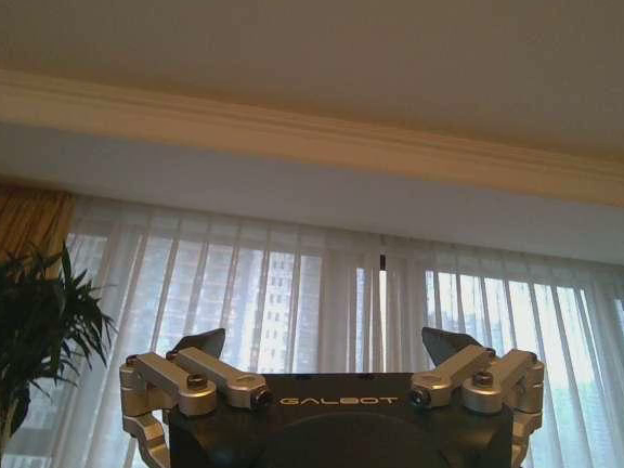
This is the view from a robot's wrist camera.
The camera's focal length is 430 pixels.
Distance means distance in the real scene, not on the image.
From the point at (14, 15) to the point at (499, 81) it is 6.1ft.
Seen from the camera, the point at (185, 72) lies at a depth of 5.7ft.
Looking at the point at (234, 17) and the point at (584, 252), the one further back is the point at (584, 252).
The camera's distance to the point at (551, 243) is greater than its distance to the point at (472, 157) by 1.5ft.
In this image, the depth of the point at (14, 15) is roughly 5.0ft.
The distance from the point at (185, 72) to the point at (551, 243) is 7.1ft.
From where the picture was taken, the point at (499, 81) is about 5.5ft away.
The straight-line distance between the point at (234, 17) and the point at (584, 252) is 7.7ft.
